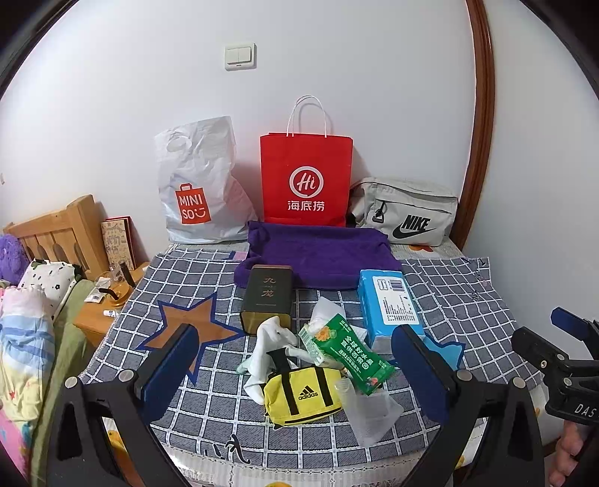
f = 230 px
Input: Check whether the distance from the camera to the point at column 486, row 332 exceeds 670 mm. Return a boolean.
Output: False
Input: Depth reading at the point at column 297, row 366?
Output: Somewhere near 308 mm.
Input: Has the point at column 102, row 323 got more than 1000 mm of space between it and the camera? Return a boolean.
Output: False
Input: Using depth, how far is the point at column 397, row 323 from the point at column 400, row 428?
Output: Approximately 164 mm.
